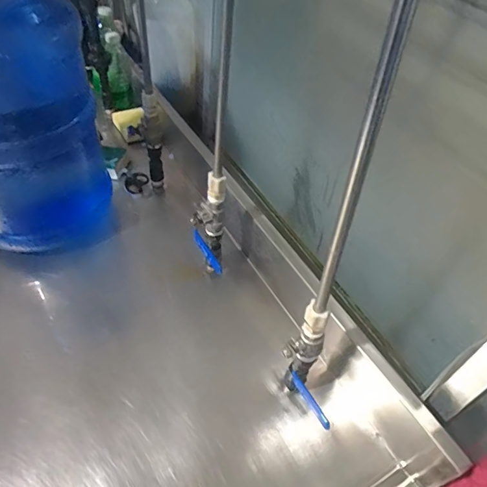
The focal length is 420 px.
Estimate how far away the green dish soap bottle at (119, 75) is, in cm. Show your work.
Edges: (114, 31), (124, 110)
Actual size ≈ 19.6 cm
Size in the image = √((124 - 114)² + (110 - 31)²) = 80 px
Distance = focal length · actual size / size in the image = 420 · 19.6 / 80 = 102.9 cm
